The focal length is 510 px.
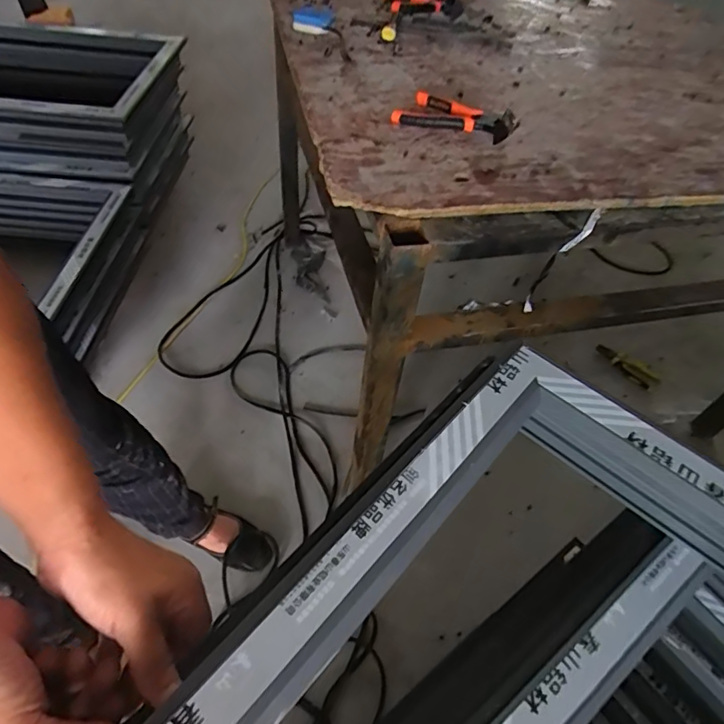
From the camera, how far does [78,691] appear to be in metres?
0.29

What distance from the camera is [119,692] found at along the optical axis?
301mm

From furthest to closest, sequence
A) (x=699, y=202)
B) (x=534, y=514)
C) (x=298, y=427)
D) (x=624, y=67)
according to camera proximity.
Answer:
1. (x=298, y=427)
2. (x=534, y=514)
3. (x=624, y=67)
4. (x=699, y=202)

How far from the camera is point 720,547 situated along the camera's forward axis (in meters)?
0.38

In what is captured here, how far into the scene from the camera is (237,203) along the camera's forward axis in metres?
1.79

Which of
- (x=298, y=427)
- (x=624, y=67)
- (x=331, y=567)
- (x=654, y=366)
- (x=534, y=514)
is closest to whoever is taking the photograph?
(x=331, y=567)

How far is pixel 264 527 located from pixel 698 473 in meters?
0.89

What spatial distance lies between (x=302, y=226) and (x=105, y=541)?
4.981ft

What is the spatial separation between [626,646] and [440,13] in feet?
3.55

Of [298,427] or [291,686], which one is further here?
[298,427]

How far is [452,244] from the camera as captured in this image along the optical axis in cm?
59.8

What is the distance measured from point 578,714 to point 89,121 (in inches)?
57.70

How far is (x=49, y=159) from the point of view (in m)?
1.28

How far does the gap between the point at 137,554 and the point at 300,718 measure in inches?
30.15

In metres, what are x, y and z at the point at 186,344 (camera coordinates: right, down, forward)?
(-0.484, -0.047, 1.397)

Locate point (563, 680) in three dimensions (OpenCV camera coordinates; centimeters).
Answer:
(13.4, 21.2, 33.6)

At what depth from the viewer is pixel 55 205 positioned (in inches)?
51.12

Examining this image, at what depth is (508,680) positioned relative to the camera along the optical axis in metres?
0.35

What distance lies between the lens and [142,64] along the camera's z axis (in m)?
1.49

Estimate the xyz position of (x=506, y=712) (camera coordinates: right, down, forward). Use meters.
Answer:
(0.093, 0.225, 0.324)

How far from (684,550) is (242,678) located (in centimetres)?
35.0

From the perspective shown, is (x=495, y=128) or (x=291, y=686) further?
(x=495, y=128)

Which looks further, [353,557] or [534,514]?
[534,514]
